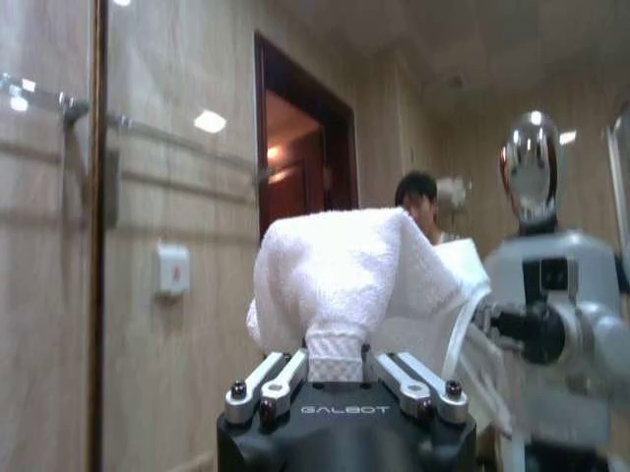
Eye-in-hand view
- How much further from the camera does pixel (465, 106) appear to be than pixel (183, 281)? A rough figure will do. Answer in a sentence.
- Pixel (465, 106) sits 1.57 m further back.
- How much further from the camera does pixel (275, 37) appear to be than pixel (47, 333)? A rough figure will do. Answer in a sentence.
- Pixel (275, 37) sits 0.77 m further back.
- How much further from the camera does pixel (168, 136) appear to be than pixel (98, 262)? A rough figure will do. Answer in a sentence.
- Pixel (168, 136) sits 0.28 m further back.
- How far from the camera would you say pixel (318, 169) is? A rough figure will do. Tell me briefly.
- Roughly 2.08 m.
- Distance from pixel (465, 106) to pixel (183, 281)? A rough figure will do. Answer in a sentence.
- I'd say 2.43 m.
